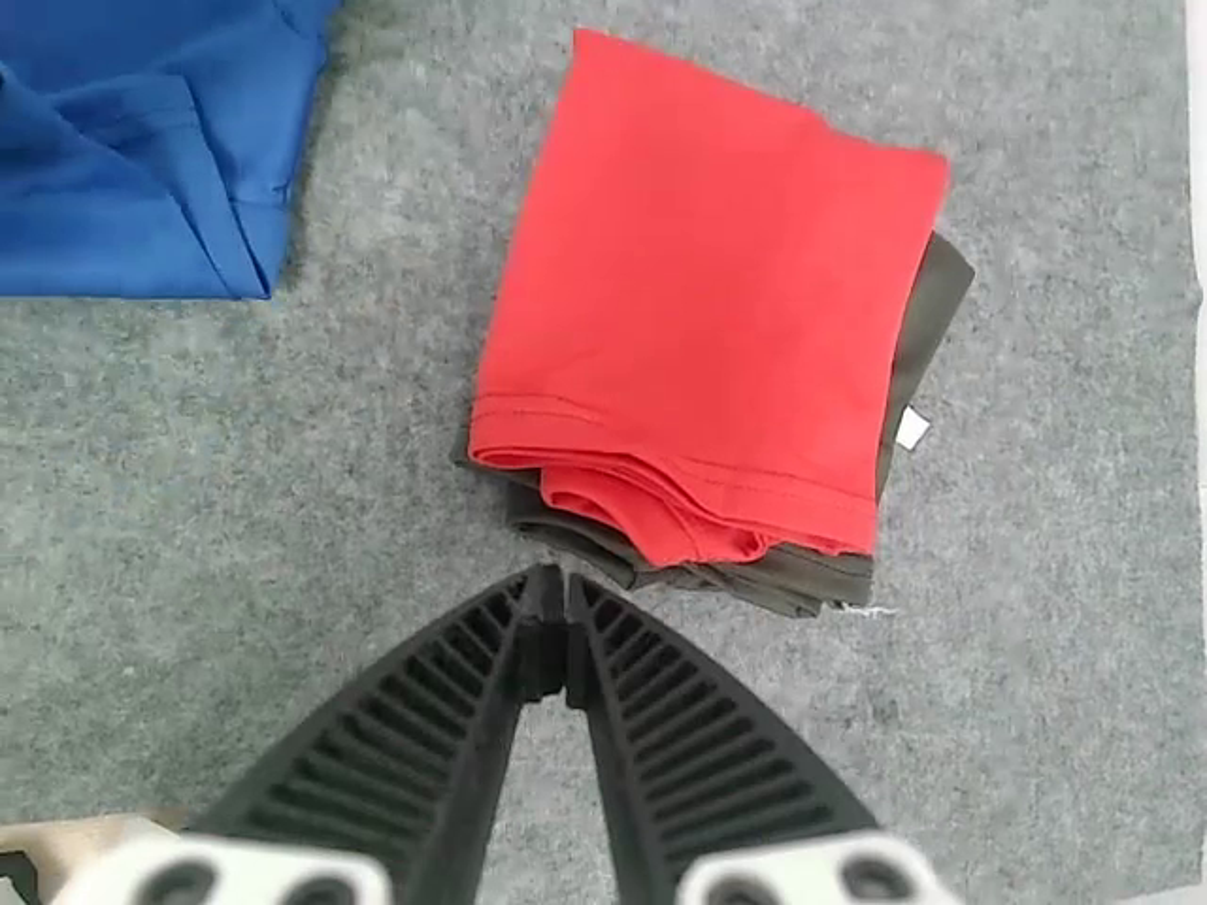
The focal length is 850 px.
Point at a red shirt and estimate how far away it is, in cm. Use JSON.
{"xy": [708, 361], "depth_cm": 28.4}
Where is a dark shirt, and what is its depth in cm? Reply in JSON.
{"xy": [938, 321], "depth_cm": 33.5}
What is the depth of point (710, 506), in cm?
27.3
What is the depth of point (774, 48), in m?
0.351
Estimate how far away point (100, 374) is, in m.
0.258
